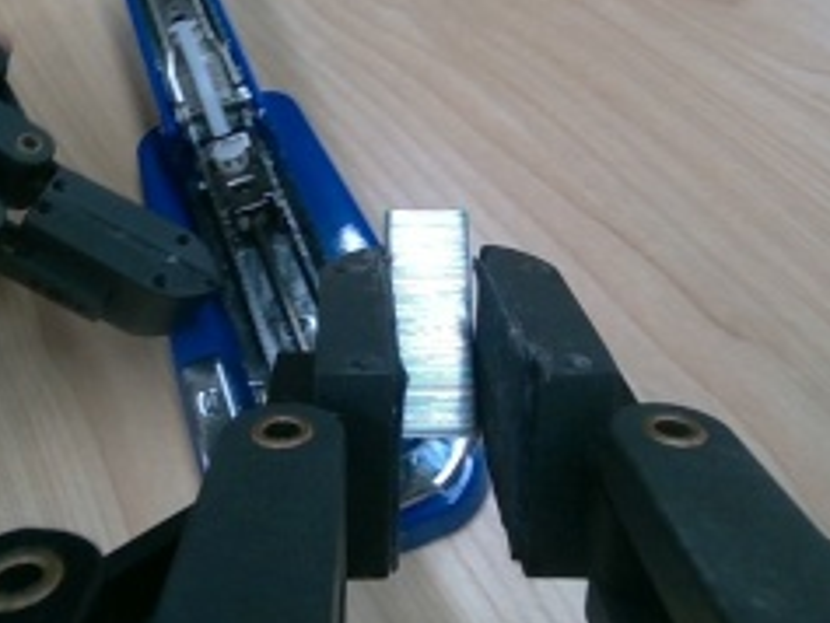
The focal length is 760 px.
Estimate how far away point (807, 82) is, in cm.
22.3
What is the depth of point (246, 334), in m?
0.178
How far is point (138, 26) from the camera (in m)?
0.217
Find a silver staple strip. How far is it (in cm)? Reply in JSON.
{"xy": [422, 232], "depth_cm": 10.0}
